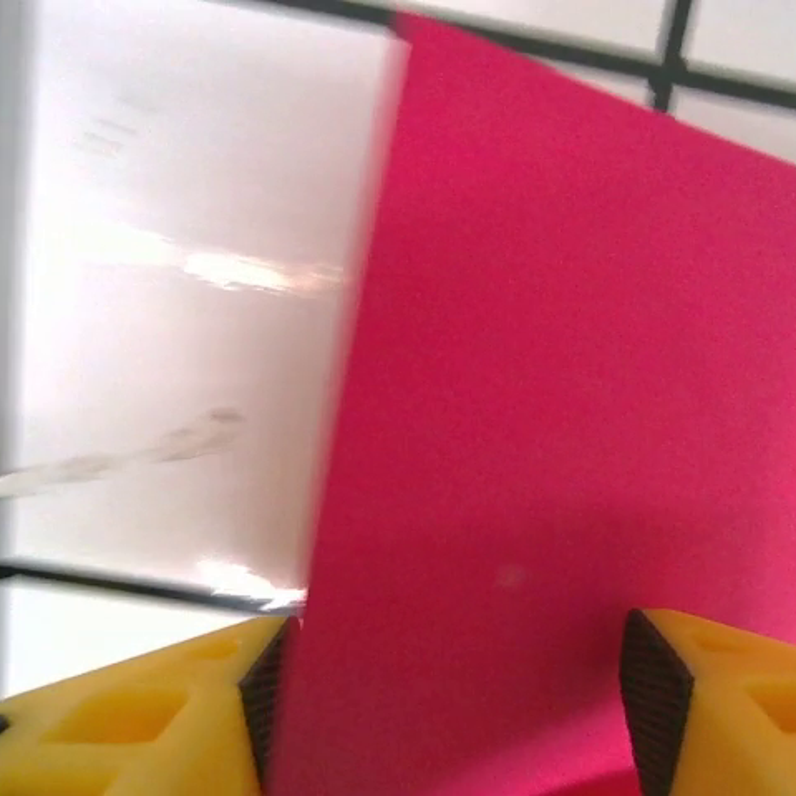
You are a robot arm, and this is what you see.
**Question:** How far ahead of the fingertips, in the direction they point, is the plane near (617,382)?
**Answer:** Close to 25 mm.

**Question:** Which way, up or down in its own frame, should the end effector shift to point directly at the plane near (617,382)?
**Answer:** Go up.

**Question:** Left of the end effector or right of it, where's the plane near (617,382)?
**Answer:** That's right.

